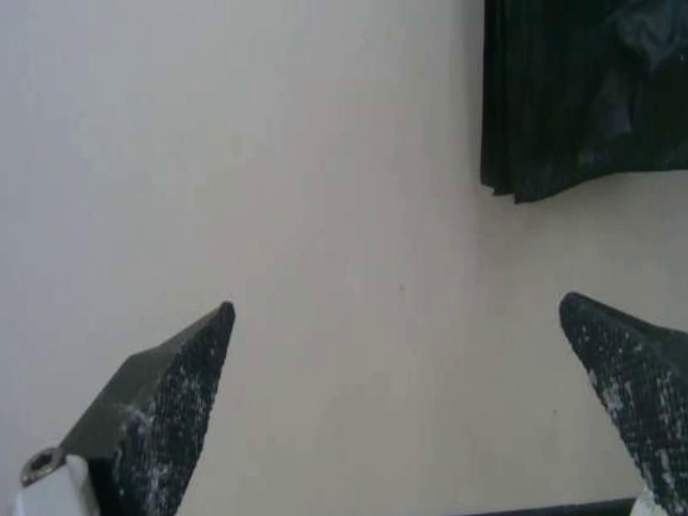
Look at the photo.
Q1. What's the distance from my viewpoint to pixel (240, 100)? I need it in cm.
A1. 46.8cm

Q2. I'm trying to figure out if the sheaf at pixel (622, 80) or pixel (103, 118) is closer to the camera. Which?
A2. the sheaf at pixel (622, 80)

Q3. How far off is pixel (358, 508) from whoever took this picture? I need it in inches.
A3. 23.3in

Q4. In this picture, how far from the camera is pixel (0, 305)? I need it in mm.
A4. 565mm

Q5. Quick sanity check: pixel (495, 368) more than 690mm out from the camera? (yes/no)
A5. no

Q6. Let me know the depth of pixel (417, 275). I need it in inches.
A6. 19.8in

